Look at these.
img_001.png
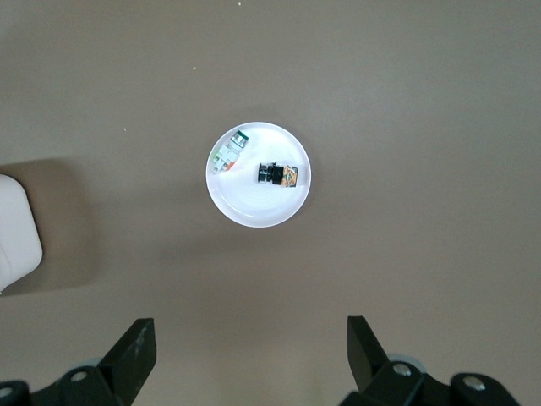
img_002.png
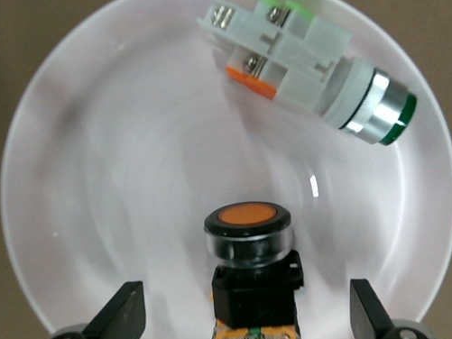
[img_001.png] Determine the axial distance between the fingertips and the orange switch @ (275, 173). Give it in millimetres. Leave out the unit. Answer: 407
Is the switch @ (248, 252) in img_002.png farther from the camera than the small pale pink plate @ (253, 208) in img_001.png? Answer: No
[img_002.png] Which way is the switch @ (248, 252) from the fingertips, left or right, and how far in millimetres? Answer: 3 to the right
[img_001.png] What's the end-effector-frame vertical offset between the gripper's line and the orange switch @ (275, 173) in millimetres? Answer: 65 up
